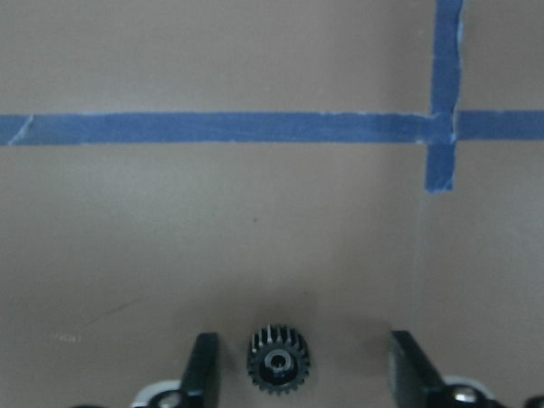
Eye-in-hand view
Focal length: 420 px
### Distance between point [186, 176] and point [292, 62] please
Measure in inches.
2 inches

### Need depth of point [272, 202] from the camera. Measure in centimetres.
14 centimetres

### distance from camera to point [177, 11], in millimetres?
132 millimetres

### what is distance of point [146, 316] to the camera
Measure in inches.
6 inches

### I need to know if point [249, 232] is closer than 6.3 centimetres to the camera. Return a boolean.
False

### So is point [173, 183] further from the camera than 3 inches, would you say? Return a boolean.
True

